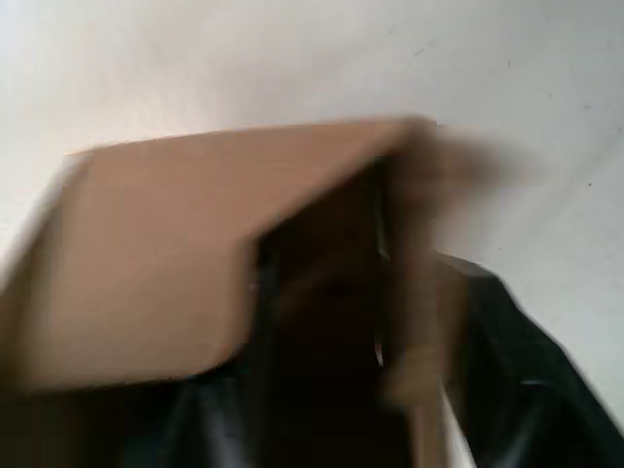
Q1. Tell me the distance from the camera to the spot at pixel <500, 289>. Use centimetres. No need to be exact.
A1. 6 cm from the camera.

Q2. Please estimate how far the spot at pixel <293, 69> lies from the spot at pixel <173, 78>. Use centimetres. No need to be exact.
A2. About 4 cm.

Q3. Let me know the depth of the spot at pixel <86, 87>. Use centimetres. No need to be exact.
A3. 14 cm from the camera.

